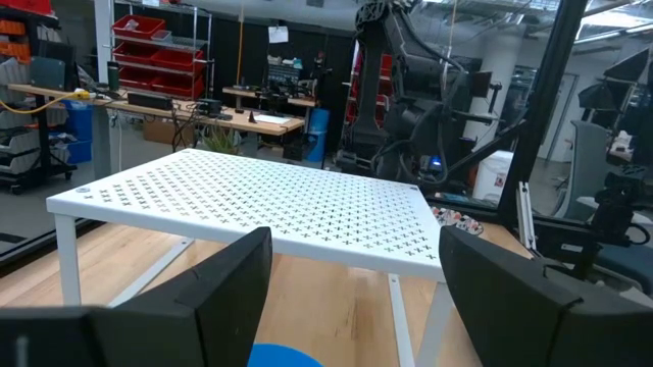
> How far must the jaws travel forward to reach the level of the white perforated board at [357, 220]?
Approx. 168 mm.
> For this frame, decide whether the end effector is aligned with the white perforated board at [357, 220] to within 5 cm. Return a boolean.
False
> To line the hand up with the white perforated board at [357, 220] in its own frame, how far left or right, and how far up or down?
Right: 14 mm, then down: 73 mm.
